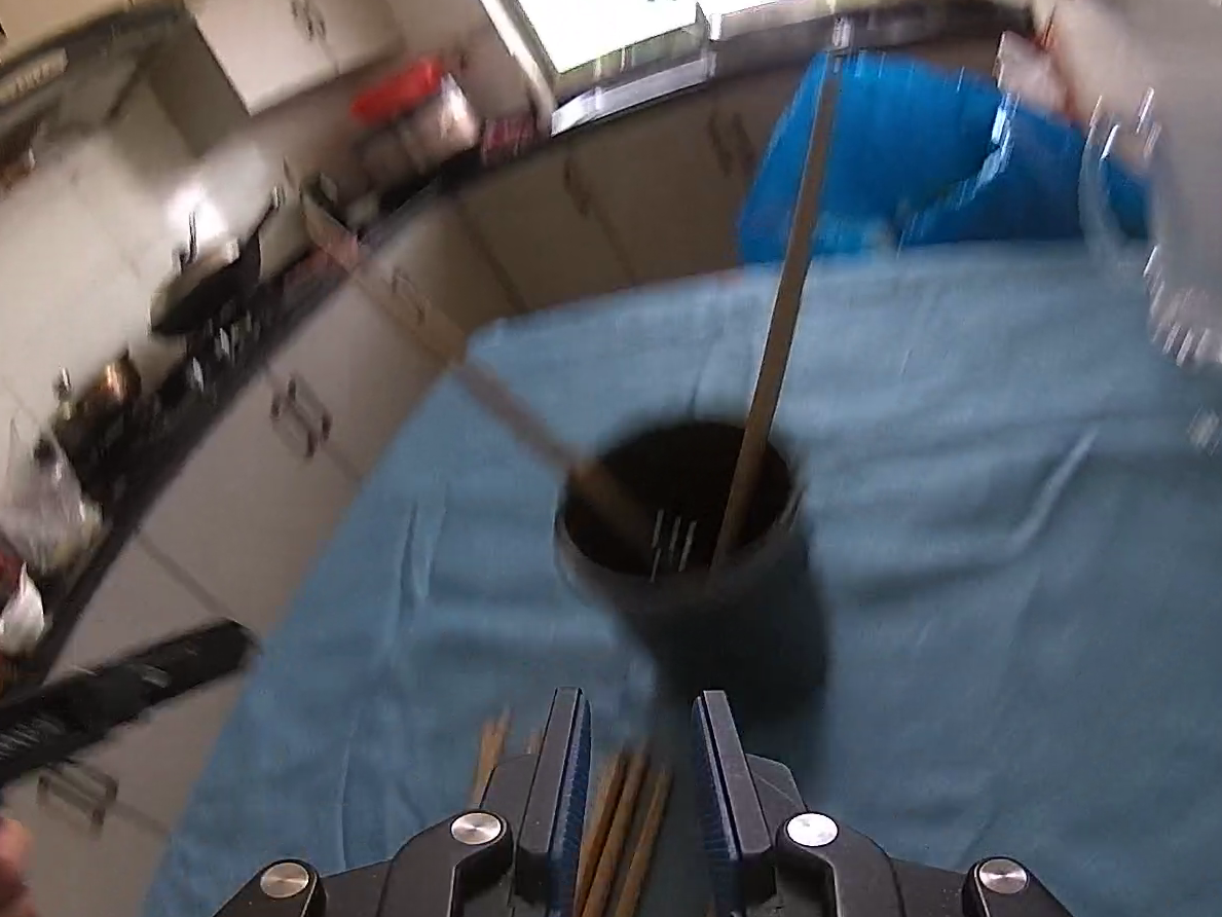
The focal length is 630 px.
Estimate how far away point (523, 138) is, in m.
1.358
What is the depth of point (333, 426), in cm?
113.7
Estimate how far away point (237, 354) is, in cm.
103.5
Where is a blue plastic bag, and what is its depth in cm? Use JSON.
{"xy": [933, 159], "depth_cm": 55.9}
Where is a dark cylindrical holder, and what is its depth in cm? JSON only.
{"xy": [745, 632], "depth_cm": 19.6}
